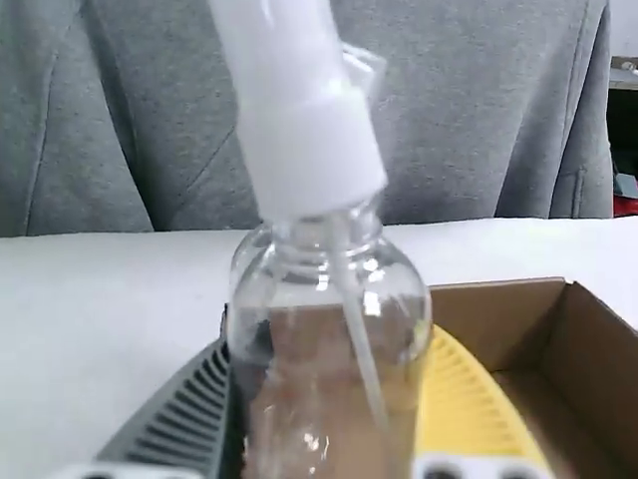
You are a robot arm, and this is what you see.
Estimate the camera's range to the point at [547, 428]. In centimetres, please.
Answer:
around 19.2 cm
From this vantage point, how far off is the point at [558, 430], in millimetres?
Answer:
around 191 mm
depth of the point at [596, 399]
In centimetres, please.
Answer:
around 18.5 cm
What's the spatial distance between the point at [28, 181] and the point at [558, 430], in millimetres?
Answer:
around 368 mm
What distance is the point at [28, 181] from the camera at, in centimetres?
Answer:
around 33.3 cm
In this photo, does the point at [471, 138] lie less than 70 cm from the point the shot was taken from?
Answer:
yes
